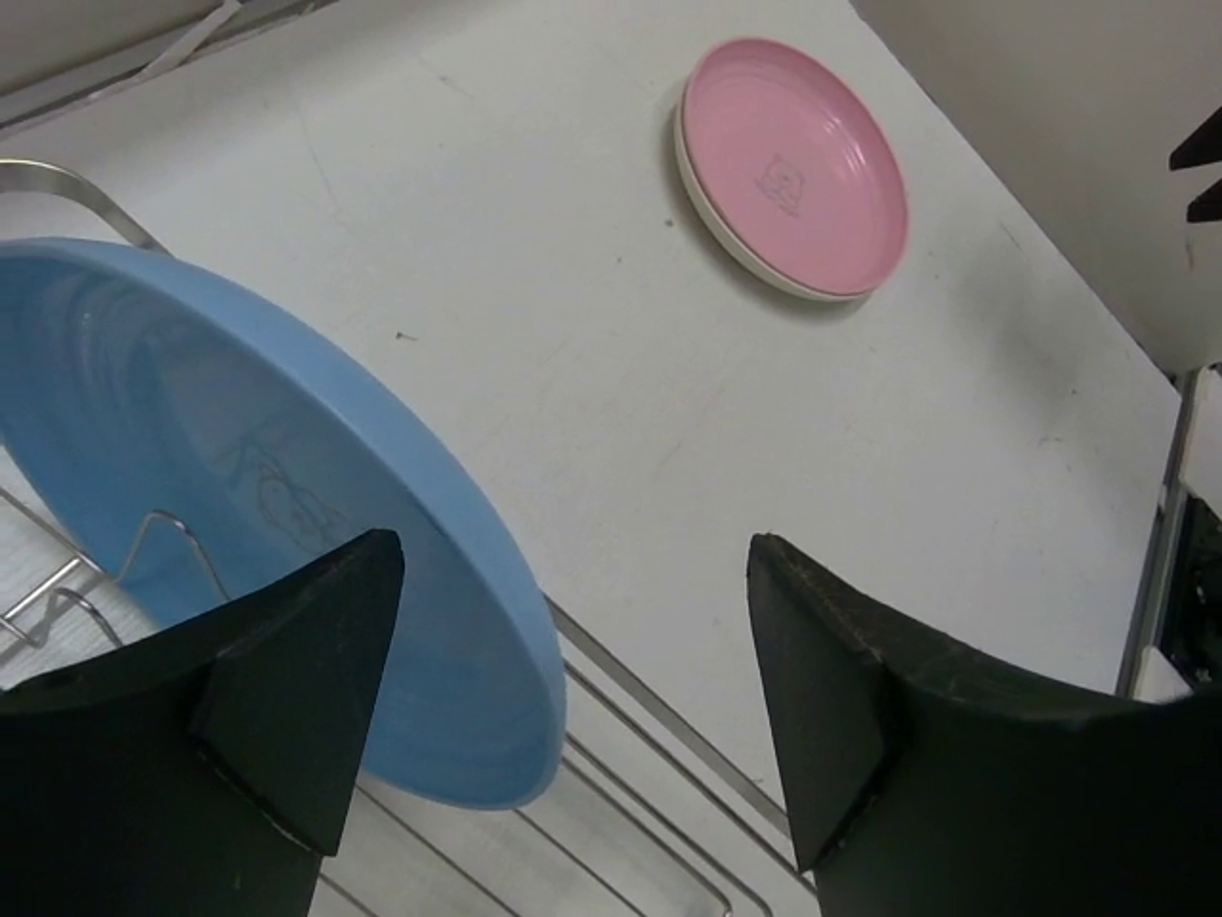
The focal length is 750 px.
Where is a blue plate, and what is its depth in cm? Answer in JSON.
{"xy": [163, 390], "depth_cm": 19.4}
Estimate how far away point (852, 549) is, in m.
0.475
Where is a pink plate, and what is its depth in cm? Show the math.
Location: (795, 167)
Edge pixels: (696, 66), (895, 265)
Span in the image = √((895 − 696)² + (265 − 66)²) = 281 px
Real span ≈ 20.2 cm
Distance from the camera = focal length × real span / span in the image = 750 × 20.2 / 281 = 53.9 cm
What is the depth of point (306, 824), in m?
0.104
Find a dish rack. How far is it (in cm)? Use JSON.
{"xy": [652, 826], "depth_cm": 35.7}
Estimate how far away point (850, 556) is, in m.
0.473
